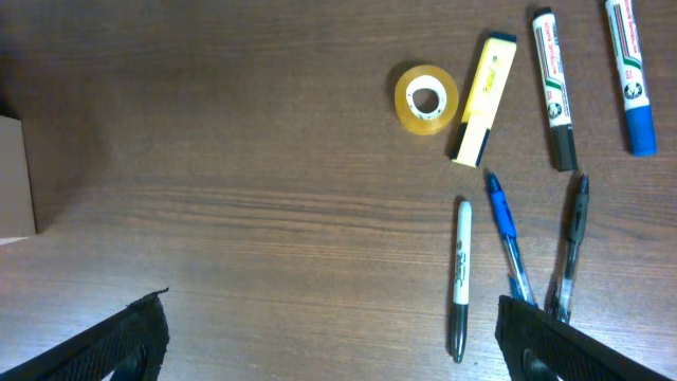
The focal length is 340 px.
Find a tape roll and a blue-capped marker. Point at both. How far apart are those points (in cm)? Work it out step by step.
Tape roll: pixel (426, 77), depth ~ 29.4 cm
Blue-capped marker: pixel (628, 89), depth ~ 27.3 cm
Gap in the image plane ~ 15.8 cm
Depth gap = 29.4 - 27.3 = 2.1 cm
Total distance = sqrt(gap in the image plane**2 + depth gap**2) = sqrt(15.8**2 + 2.1**2) = 15.9 cm
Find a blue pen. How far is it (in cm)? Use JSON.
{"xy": [520, 286], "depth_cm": 28.4}
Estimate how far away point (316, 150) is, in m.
0.326
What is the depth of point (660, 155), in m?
0.277
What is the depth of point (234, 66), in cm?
34.5
